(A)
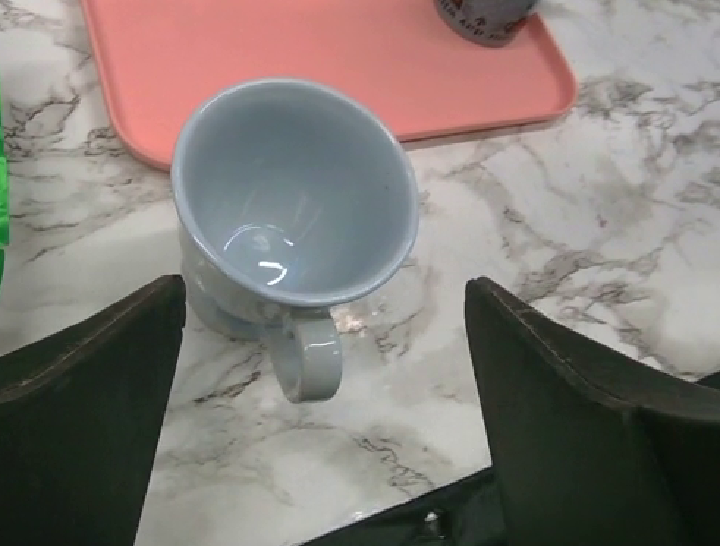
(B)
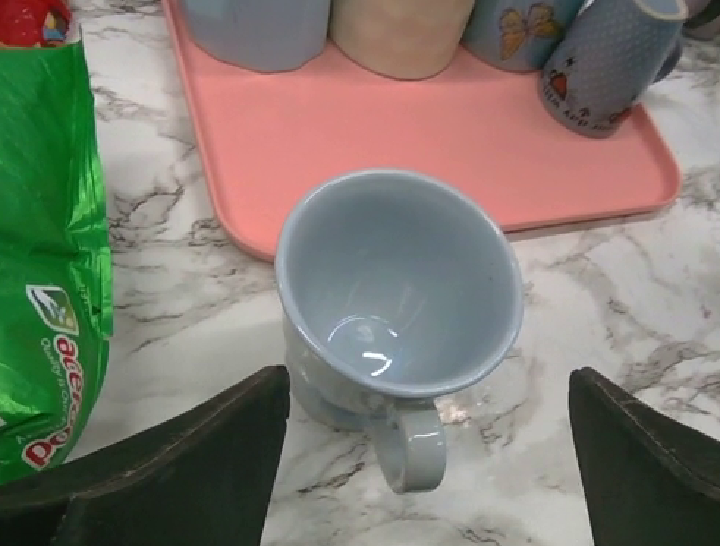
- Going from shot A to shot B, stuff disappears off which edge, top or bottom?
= bottom
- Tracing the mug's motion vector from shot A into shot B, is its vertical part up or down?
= down
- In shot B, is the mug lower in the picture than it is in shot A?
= yes
